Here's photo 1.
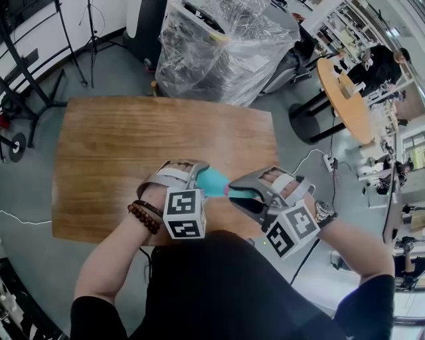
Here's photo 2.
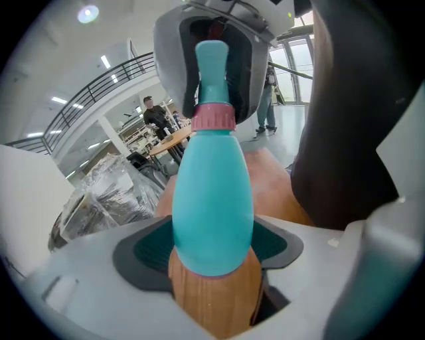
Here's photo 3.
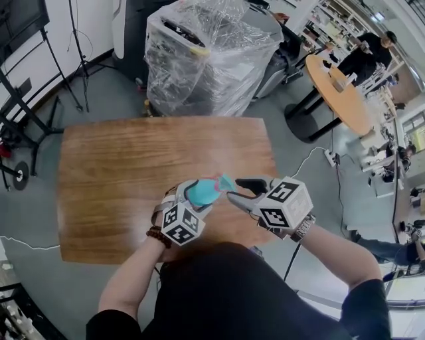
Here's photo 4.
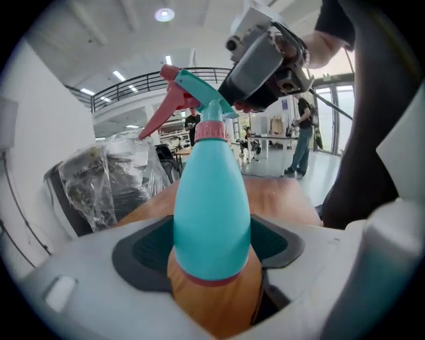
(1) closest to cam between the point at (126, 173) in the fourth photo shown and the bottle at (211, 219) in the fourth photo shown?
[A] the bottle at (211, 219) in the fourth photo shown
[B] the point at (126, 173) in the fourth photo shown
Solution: [A]
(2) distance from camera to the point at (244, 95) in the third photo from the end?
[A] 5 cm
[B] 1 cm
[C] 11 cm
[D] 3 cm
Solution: [A]
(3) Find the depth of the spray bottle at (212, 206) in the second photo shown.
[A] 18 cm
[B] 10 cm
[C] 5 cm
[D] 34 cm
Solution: [C]
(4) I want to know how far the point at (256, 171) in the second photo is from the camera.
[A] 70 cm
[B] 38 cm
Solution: [B]
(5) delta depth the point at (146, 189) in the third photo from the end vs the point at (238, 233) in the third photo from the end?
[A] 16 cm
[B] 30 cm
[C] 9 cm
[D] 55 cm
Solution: [D]
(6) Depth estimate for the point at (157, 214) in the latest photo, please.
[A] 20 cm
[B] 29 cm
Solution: [B]
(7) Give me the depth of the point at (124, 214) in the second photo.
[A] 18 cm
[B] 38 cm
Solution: [B]
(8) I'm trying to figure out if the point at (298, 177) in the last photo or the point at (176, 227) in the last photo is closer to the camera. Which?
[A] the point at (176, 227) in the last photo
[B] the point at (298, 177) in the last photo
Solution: [A]
